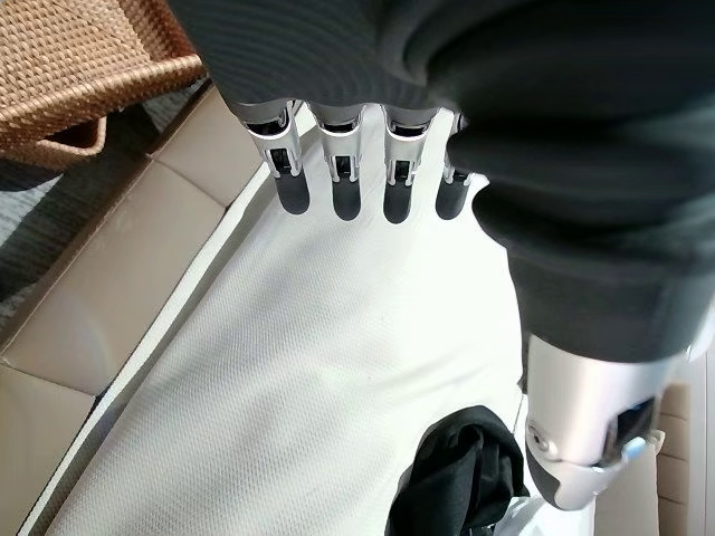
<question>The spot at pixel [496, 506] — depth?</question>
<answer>310 mm</answer>
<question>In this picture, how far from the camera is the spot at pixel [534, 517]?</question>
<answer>320 mm</answer>
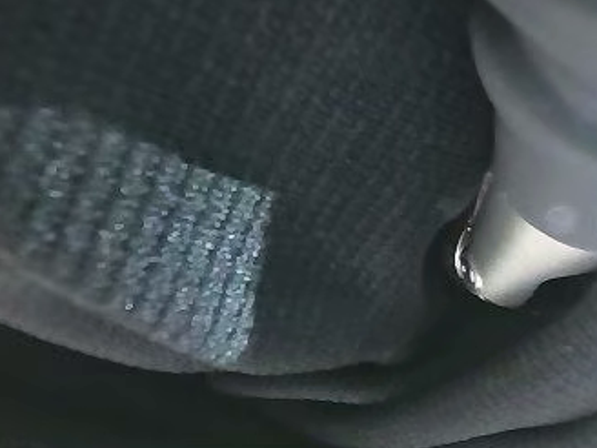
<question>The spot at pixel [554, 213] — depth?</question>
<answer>64 mm</answer>
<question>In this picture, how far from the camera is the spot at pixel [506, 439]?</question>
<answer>85 mm</answer>
